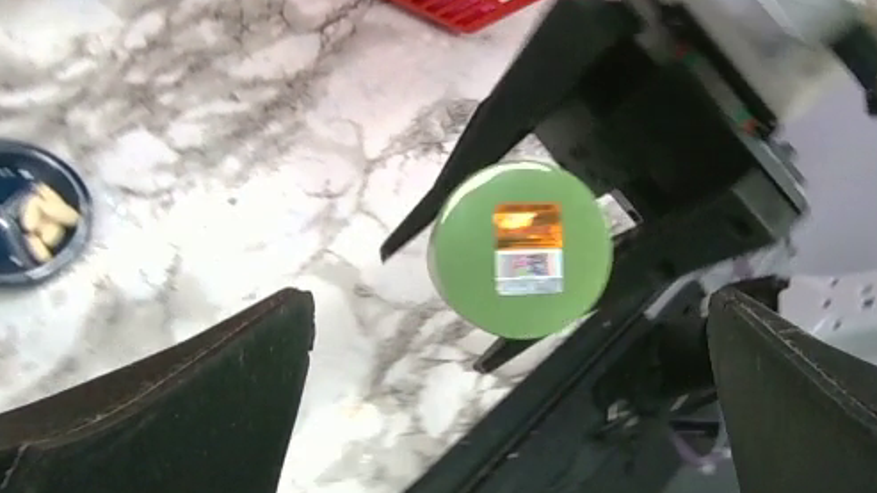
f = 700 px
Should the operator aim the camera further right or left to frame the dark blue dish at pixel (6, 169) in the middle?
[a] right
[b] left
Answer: b
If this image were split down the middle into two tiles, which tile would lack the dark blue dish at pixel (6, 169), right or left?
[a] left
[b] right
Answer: b
